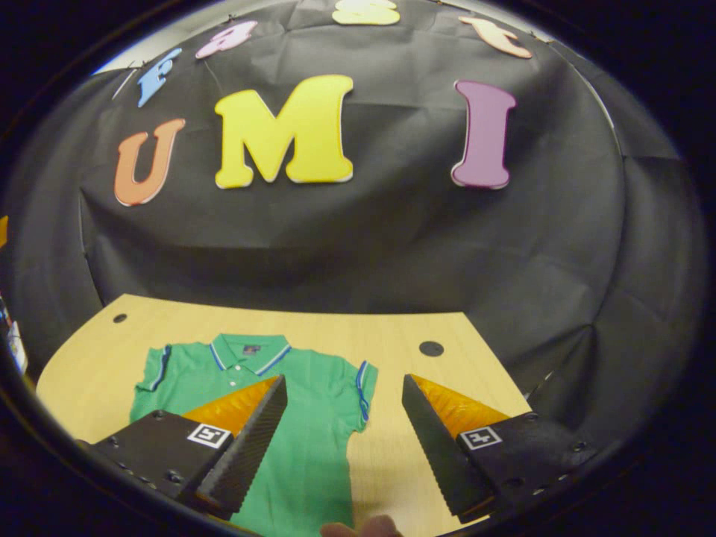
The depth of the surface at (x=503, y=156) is 16.5 in.
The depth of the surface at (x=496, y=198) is 18.5 in.
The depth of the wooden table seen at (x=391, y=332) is 20.5 in.
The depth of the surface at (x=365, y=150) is 17.4 in.
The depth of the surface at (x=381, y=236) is 20.9 in.
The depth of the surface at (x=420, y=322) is 22.0 in.
